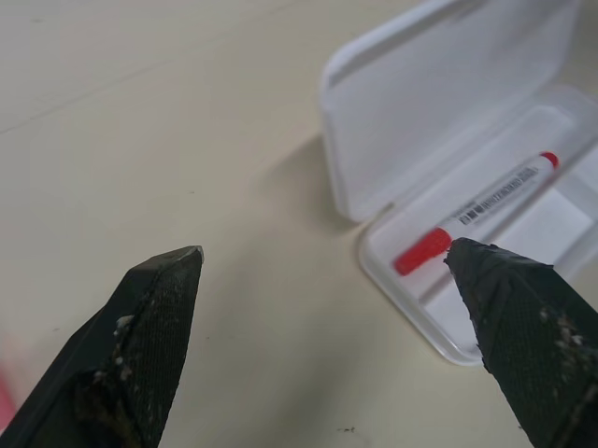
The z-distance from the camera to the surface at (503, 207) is 22.1 centimeters.
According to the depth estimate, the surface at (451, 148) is 24.5 centimeters from the camera.
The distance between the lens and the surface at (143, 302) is 6.6 centimeters.
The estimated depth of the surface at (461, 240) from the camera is 10.0 centimeters.
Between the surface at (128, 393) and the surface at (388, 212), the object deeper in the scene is the surface at (388, 212).
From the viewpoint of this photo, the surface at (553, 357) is 6.4 centimeters away.
